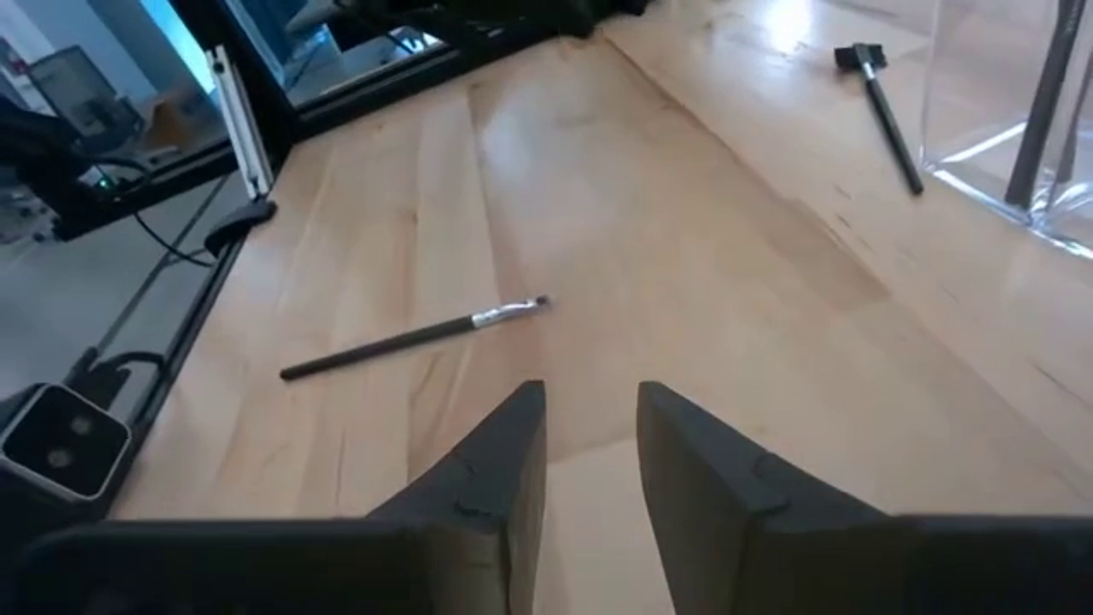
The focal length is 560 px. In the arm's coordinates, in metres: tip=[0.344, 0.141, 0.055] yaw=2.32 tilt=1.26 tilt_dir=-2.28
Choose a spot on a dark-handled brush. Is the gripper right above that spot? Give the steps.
Dark-handled brush: at (859, 58)
Where the gripper would land: (668, 570)
Offset right in the image: about 0.157 m
Offset up in the image: about 0.257 m
Image right, in the arm's axes = (cos(yaw), sin(yaw)) = (cos(2.32), sin(2.32)) = (-0.681, 0.732)
Image up, in the arm's axes = (-sin(yaw), cos(yaw)) = (-0.732, -0.681)
Move = offset right * image right + offset up * image up = 0.157 * (-0.681, 0.732) + 0.257 * (-0.732, -0.681) = (-0.295, -0.060) m
New position = tip + move = (0.344, 0.141) + (-0.295, -0.060) = (0.049, 0.081) m
Length of the move = sqrt((-0.295)^2 + (-0.060)^2) = 0.301 m
Lined up (within 0.02 m)? 0.301 >= 0.02, so no
